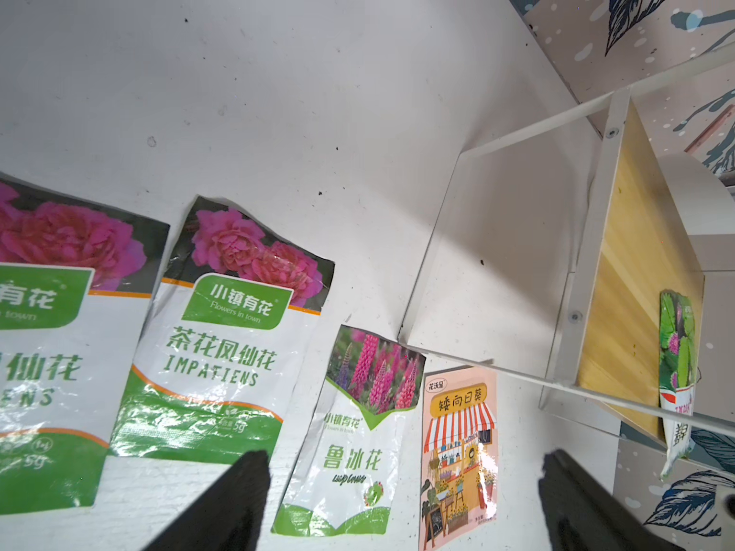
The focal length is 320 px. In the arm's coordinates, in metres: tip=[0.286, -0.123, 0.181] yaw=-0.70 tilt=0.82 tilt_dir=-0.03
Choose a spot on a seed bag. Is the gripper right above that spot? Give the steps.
Seed bag: pixel (243, 290)
Going straight down, the gripper lands at: (251, 361)
Error right in the picture ~ -0.006 m
Error up in the picture ~ 0.046 m
Picture right, in the arm's axes = (cos(yaw), sin(yaw)) = (cos(-0.70), sin(-0.70)) = (0.765, -0.644)
Picture up, in the arm's axes = (-sin(yaw), cos(yaw)) = (0.644, 0.765)
Move = error right * picture right + error up * picture up = -0.006 * (0.765, -0.644) + 0.046 * (0.644, 0.765) = (0.025, 0.039) m
Target = tip + move = (0.286, -0.123) + (0.025, 0.039) = (0.311, -0.084) m
Length of the move = sqrt(0.025**2 + 0.039**2) = 0.046 m
Lined up (within 0.02 m)? 0.046 >= 0.02, so no
